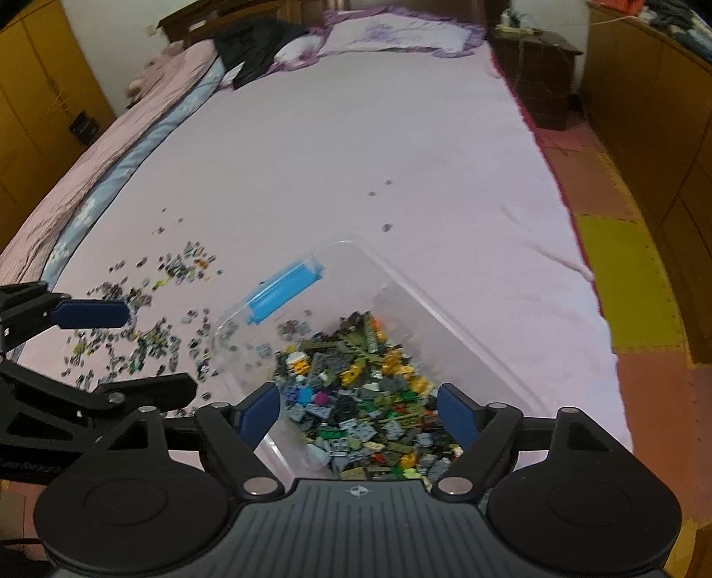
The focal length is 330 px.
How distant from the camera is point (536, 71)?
1106 mm

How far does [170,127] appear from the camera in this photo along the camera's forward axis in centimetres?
108.0

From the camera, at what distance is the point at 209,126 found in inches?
38.77

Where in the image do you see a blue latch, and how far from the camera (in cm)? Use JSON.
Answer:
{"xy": [287, 285], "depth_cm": 36.7}

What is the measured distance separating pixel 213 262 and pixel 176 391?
1.522 feet

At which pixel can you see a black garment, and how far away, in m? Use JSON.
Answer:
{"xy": [252, 48], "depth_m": 1.186}

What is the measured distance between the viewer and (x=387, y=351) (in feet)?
1.322

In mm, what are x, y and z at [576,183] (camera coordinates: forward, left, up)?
(1182, -963, 577)

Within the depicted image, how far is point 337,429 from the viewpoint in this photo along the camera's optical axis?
34.2 cm

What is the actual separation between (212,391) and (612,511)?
0.472m

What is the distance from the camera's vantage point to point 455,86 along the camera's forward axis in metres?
0.849

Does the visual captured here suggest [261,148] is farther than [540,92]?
No

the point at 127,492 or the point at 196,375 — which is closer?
the point at 127,492

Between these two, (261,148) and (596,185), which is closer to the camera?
(261,148)

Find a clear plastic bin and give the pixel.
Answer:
(402, 285)

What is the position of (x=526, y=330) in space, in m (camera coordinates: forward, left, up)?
(0.414, -0.223, -0.025)

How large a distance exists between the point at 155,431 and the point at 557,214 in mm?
641

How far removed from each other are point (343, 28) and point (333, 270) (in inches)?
60.93

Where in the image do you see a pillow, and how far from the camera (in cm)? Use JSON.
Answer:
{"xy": [399, 33], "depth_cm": 114.8}

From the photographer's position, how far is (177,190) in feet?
2.450

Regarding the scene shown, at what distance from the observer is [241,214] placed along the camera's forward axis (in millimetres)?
623
